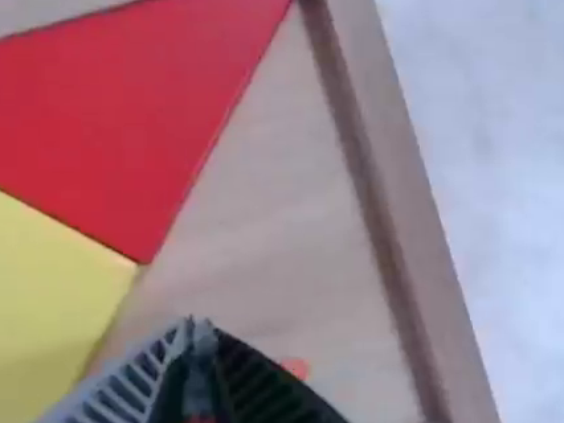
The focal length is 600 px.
Query: quick check: point (536, 389) or the red triangle seen at (90, 114) closer to cam?
Options: the red triangle seen at (90, 114) | point (536, 389)
Result: the red triangle seen at (90, 114)
Query: how far is the square wooden tray seen at (375, 153) from the red triangle seen at (90, 114) in real life
Options: 0.06 meters | 0.16 meters | 0.09 meters
Result: 0.06 meters
Query: What's the distance to the square wooden tray seen at (375, 153) from the camera position?
Options: 0.21 meters | 0.12 meters
Result: 0.12 meters
Query: What is the depth value of point (134, 335)?
Options: 0.19 meters | 0.12 meters | 0.05 meters | 0.08 meters
Result: 0.12 meters
Query: Please report the distance between the lens and point (225, 204).
Options: 0.12 meters | 0.26 meters | 0.06 meters
Result: 0.12 meters
Query: Estimate the camera's range to point (274, 254).
Options: 0.19 meters | 0.08 meters | 0.13 meters
Result: 0.13 meters
